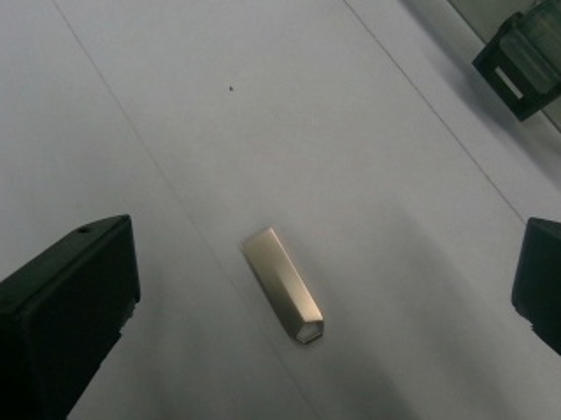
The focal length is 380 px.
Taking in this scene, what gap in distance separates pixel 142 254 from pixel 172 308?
0.071 feet

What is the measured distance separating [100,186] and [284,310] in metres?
0.079

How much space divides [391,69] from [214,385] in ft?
0.412

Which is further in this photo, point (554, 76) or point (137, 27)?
point (137, 27)

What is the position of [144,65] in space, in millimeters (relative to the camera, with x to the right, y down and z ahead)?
(-51, -55, 144)

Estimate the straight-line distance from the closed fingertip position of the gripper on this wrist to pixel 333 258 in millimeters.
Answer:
19

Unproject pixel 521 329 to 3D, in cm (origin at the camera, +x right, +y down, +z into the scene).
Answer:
(7.7, 3.9, 12.0)

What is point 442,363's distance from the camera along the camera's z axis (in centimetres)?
12.0

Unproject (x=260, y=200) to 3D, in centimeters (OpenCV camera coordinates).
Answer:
(-0.7, -0.3, 13.3)

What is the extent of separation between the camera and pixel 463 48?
13.6cm

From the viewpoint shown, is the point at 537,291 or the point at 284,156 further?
the point at 284,156

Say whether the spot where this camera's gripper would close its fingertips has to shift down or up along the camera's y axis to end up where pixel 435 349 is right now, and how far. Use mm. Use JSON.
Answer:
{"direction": "down", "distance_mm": 36}

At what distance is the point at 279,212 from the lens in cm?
13.1

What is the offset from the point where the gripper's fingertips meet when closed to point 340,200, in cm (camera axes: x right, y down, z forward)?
(1.0, -1.2, 1.8)

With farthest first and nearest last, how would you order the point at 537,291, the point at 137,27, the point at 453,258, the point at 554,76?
the point at 137,27, the point at 453,258, the point at 554,76, the point at 537,291

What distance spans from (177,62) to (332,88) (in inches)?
2.31

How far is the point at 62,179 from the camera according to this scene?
0.139 meters

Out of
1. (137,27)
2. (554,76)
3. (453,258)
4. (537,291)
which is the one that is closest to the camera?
(537,291)

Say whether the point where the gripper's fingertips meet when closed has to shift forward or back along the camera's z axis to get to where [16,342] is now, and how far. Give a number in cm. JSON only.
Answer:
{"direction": "back", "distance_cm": 5.7}

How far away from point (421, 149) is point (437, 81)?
0.086 ft

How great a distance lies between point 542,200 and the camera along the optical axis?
0.125 meters

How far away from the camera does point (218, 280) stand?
5.10 inches

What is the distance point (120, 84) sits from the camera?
14.3 cm

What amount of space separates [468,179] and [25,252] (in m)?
0.157

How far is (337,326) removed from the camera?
0.124 meters

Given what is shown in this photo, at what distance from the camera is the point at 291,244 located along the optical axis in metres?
0.130
